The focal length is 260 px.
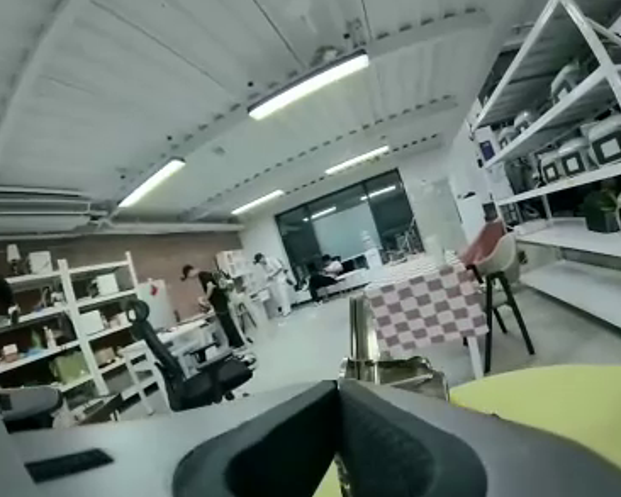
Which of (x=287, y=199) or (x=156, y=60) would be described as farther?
(x=287, y=199)

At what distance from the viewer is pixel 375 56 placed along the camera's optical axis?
88.11 inches

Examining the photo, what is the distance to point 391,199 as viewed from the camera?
516.7cm

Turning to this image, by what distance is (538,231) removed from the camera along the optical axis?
190.0 cm

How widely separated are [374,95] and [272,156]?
6.697 feet

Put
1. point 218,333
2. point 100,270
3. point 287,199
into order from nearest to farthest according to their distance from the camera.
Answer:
point 100,270 < point 218,333 < point 287,199

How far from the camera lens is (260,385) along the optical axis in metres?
2.518

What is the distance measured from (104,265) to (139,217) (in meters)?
1.664

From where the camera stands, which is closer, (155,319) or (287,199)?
(155,319)

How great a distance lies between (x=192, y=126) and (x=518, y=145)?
3.400 meters

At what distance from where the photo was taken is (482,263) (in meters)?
1.725

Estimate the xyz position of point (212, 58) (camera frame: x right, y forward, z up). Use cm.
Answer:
(-91.0, 198.2, 171.0)

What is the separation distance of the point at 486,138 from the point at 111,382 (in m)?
8.732

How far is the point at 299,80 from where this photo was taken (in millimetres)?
2165

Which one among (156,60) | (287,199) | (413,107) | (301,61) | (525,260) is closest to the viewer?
(156,60)

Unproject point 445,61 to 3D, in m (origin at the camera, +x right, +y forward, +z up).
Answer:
(1.750, 2.744, 2.550)

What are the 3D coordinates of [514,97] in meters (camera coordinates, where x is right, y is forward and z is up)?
(1.811, 1.716, 1.404)

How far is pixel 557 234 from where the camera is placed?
1.570 meters

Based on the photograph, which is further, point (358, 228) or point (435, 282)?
point (358, 228)

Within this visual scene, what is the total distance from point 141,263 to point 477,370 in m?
5.218

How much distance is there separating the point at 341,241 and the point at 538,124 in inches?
169.16

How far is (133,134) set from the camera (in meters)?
2.562

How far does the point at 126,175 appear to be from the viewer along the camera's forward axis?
329.5cm
